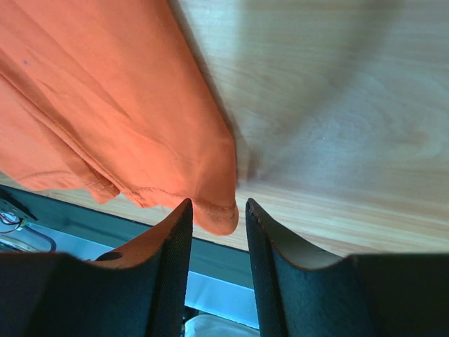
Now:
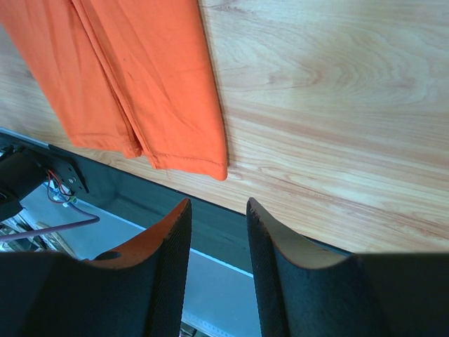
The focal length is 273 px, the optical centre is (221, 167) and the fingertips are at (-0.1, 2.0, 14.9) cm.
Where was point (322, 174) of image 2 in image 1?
[299, 218]
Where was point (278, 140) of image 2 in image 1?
[242, 187]
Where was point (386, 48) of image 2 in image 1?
[385, 96]
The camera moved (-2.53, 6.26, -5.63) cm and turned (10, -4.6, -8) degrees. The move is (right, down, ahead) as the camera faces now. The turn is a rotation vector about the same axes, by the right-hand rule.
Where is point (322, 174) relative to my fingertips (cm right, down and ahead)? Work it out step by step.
Same point in image 1: (299, 218)
Lens distortion: small
Without the rotation = (299, 218) rotated by (-10, 4.6, 8) degrees = (316, 285)
Disparity in y = 285 − 174 = 111 px
Pixels from centre = 285 − 167 = 118 px
Depth = (focal length × move down − pixels from centre × move ahead) / disparity = (273 × 6.26 − 118 × (-5.63)) / 111 = (1708.98 − (-664.34)) / 111 = 2373.32 / 111 = 21.4 cm
Right of the camera = (x − centre x) × depth / focal length = (322 − 221) × 21.4 / 273 = 7.9 cm
Down from the camera = (y − centre y) × depth / focal length = (174 − 167) × 21.4 / 273 = 0.5 cm
From the fingertips = (right, down, depth) − fingertips = (7.9, 0.5, 21.4) − (-0.1, 2.0, 14.9) = (8.0, -1.5, 6.5) cm
Would closing now pinch that exact spot? no
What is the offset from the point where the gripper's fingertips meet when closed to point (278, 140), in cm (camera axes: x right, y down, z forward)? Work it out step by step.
Same point in image 1: (242, 187)
Lens distortion: small
Without the rotation = (242, 187) rotated by (-10, 4.6, 8) degrees = (259, 241)
Disparity in y = 241 − 140 = 101 px
Pixels from centre = 241 − 167 = 74 px
Depth = (focal length × move down − pixels from centre × move ahead) / disparity = (273 × 6.26 − 74 × (-5.63)) / 101 = (1708.98 − (-416.62)) / 101 = 2125.6 / 101 = 21.0 cm
Right of the camera = (x − centre x) × depth / focal length = (278 − 221) × 21.0 / 273 = 4.4 cm
Down from the camera = (y − centre y) × depth / focal length = (140 − 167) × 21.0 / 273 = -2.1 cm
From the fingertips = (right, down, depth) − fingertips = (4.4, -2.1, 21.0) − (-0.1, 2.0, 14.9) = (4.5, -4.1, 6.1) cm
Would closing now pinch that exact spot? no
